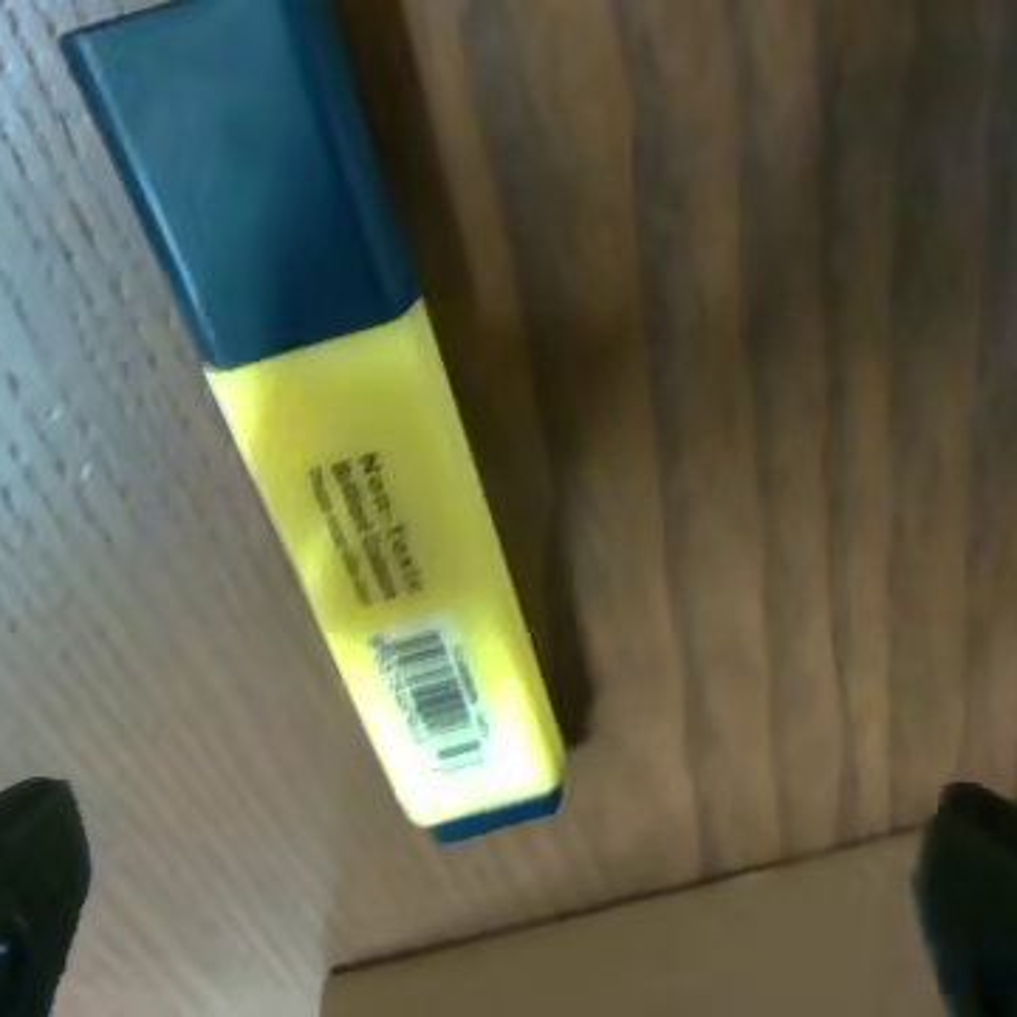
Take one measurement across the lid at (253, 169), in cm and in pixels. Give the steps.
Actual size ≈ 2.3 cm
Endpoints: (137, 206), (366, 135)
Size in pixels = √((366 - 137)² + (206 - 135)²) = 240 px
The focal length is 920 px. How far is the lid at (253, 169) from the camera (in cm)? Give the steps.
Depth = focal length × actual size / size in pixels = 920 × 2.3 / 240 = 8.8 cm
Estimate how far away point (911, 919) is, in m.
0.16
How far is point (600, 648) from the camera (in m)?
0.14
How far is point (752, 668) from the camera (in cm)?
14.8
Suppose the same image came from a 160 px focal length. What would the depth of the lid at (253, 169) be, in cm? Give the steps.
Depth = focal length × actual size / size in pixels = 160 × 2.3 / 240 = 1.5 cm
